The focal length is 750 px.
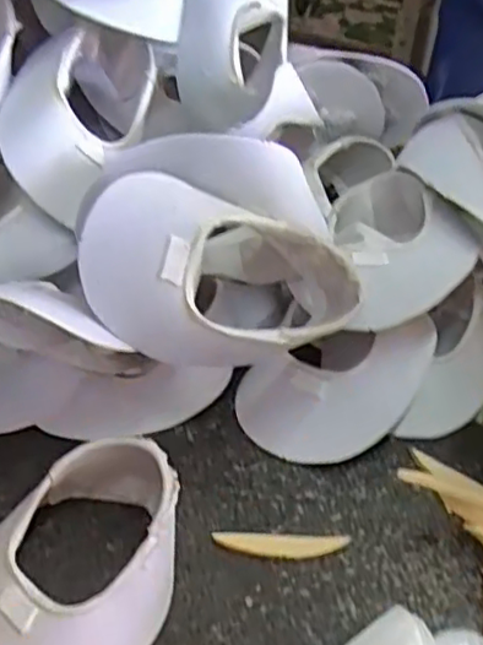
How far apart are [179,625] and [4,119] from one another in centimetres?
30.4

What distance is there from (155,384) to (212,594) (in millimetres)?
147

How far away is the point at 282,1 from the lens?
0.562 meters

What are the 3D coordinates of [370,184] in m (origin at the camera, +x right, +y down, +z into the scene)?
(0.095, -0.101, 0.559)

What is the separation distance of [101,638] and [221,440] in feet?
0.517

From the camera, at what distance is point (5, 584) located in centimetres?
36.5

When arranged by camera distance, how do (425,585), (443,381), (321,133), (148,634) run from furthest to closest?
(321,133) → (443,381) → (425,585) → (148,634)

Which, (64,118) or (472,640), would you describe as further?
(64,118)

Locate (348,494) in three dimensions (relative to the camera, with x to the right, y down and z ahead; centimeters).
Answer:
(6.4, 10.4, 45.0)

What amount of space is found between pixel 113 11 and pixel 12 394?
0.825 feet

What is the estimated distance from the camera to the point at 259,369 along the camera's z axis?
500 mm

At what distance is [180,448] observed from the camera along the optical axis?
0.475 metres

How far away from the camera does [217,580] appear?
0.402 m

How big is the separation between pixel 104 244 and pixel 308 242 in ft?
0.372

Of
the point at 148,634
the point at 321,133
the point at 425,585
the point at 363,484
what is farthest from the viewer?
the point at 321,133

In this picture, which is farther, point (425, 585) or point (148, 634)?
point (425, 585)

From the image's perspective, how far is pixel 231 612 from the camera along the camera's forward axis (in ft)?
1.275

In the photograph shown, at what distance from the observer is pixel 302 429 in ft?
1.543

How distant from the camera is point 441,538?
1.414 feet

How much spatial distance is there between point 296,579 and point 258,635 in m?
0.039

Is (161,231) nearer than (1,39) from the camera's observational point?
Yes

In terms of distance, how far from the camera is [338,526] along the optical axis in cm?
43.5

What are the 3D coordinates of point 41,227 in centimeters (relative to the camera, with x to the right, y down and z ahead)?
(-11.9, -5.6, 44.6)
